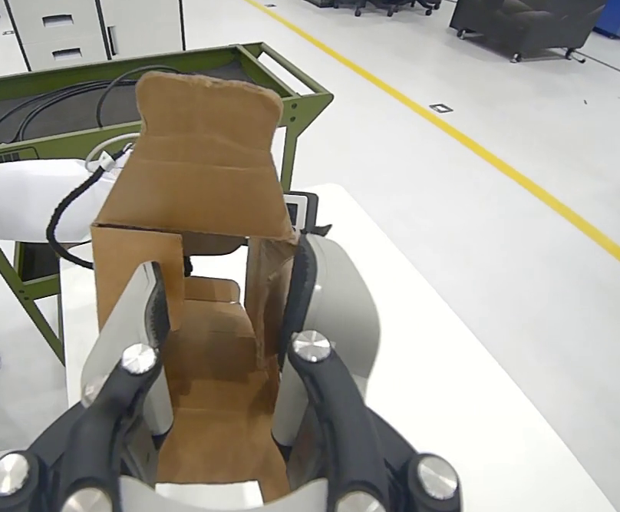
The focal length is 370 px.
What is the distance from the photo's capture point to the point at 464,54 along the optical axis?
338.4 centimetres

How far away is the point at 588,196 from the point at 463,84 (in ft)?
4.287

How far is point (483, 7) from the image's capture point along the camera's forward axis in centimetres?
339.5

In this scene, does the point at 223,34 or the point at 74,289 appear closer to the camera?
the point at 74,289

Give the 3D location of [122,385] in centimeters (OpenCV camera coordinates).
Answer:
(-4.2, 2.9, 7.5)

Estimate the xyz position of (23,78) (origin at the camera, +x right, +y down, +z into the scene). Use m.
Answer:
(-0.652, -0.411, 0.721)

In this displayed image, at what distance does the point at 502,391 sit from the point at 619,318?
1.339m

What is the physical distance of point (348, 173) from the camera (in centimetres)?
199.2

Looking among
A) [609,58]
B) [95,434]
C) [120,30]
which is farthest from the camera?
[609,58]

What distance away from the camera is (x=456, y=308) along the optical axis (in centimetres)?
145.9

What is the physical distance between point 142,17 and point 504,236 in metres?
1.903

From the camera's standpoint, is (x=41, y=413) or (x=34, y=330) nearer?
(x=41, y=413)

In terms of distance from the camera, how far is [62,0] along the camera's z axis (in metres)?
1.310

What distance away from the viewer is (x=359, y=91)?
8.793 feet

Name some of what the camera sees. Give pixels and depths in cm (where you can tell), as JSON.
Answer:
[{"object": "white table", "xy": [450, 335], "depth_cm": 60.2}, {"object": "carton", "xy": [192, 181]}]

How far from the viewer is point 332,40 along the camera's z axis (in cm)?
337.5

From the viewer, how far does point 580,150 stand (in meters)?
2.440

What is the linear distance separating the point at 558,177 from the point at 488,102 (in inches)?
33.62
